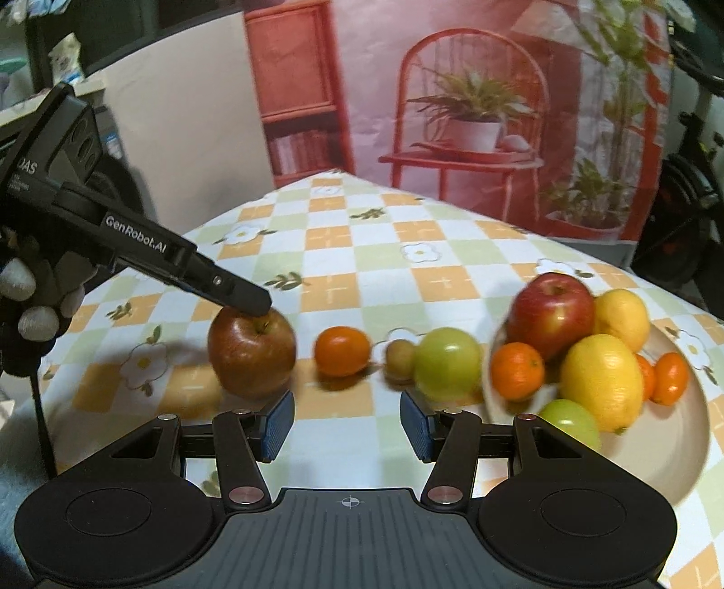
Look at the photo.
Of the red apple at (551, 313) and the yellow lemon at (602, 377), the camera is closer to the yellow lemon.
